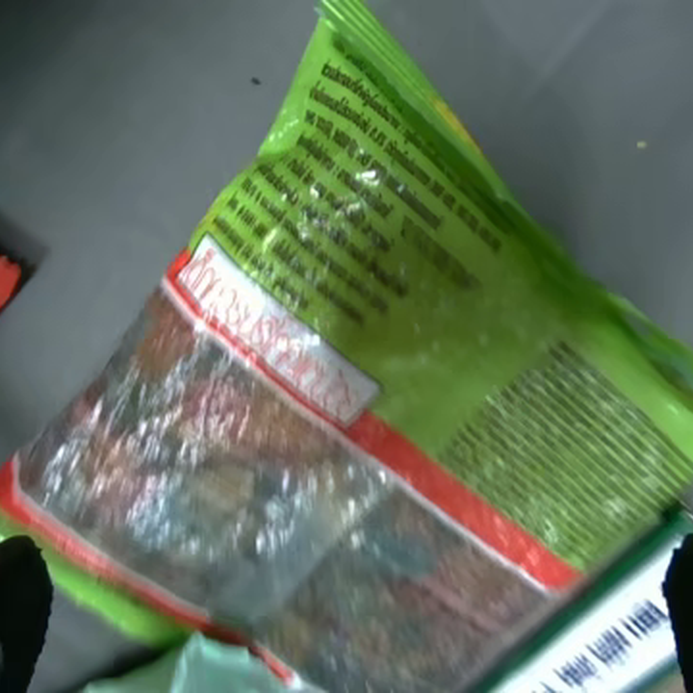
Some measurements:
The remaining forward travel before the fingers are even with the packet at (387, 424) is 4.6 cm.
